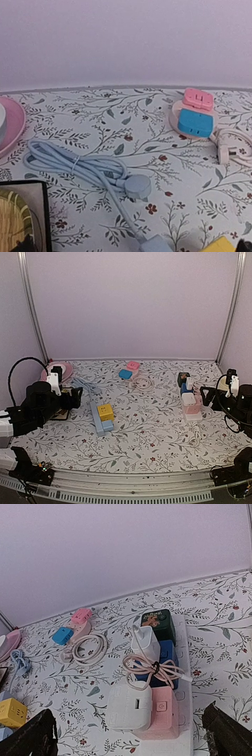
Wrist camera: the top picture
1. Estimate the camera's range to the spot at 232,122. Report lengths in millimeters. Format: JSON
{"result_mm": 509}
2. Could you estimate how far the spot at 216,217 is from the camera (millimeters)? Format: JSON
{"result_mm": 319}
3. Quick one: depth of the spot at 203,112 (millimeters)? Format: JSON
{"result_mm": 473}
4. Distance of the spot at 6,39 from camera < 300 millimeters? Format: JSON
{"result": false}
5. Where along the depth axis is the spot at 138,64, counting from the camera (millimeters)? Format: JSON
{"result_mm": 569}
